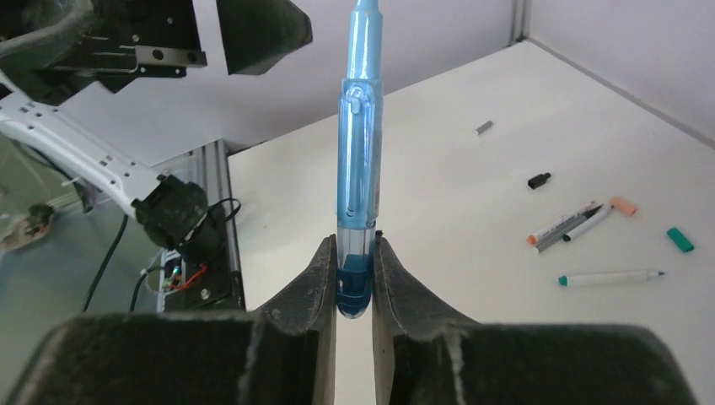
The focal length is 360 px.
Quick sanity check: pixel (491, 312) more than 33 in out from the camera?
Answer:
No
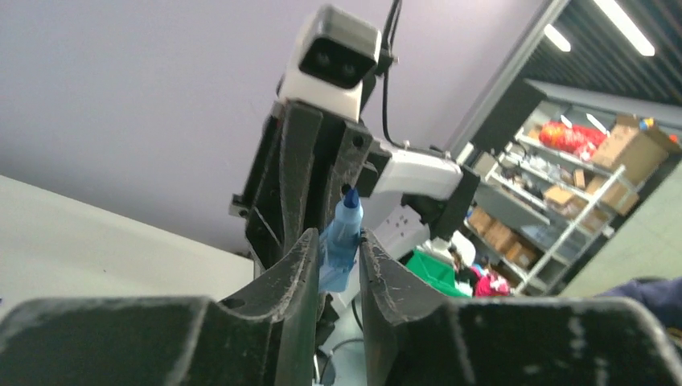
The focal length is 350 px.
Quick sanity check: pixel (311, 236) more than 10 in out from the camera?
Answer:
No
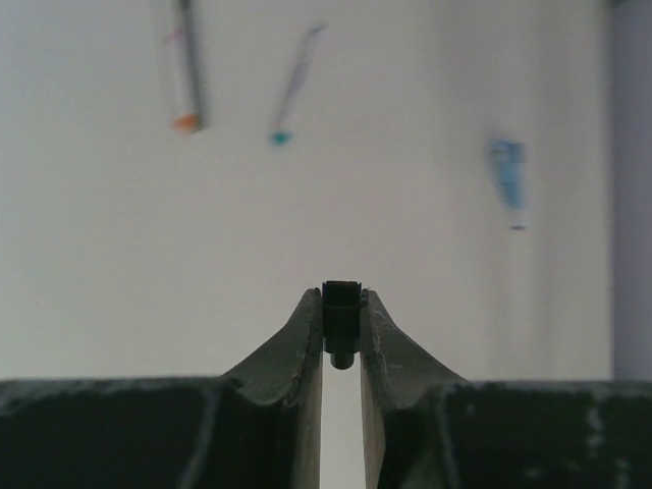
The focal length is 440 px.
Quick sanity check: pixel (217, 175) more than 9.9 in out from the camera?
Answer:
Yes
